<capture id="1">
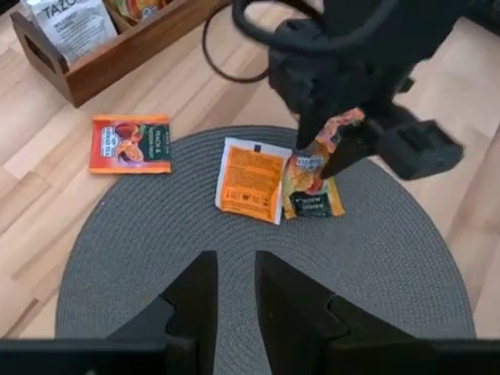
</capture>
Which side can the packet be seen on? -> left
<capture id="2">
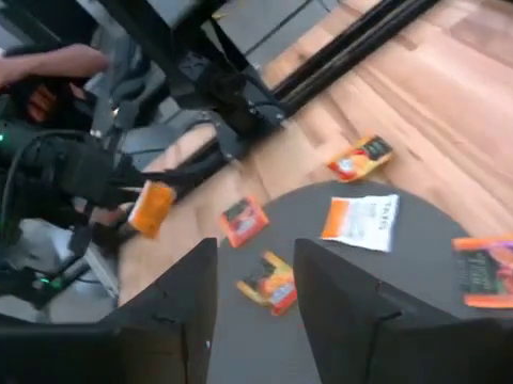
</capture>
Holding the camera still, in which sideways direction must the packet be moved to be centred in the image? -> left
